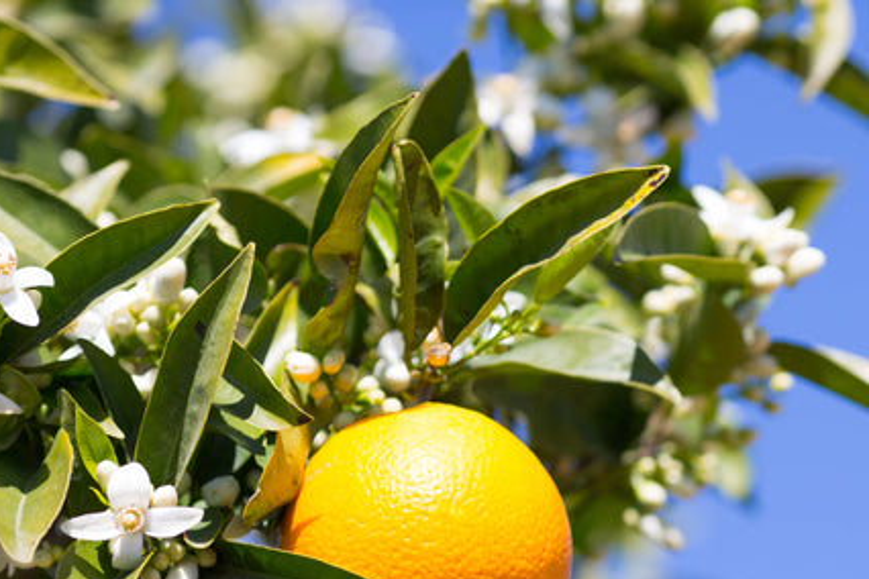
1. Can you estimate how wide the white blossom at <133, 516> actually is? Answer in centimeters. Roughly is fine. Reply in plain English.
4 cm
2. The green leaf at <347, 223>, length end to end? Answer in centimeters. Roughly is fine. Reply in plain English.
Roughly 7 cm.
3. Can you estimate how long the dark green leaf at <190, 374> is? Answer in centimeters. Roughly is fine. Reply in plain English.
7 cm end to end.
4. Estimate, in the real 3D scene, the distance from the orange at <437, 545> to the flower petal at <172, 520>. Answer in centimeters. Roughly is fine. Reply in plain English.
Somewhere around 7 cm.
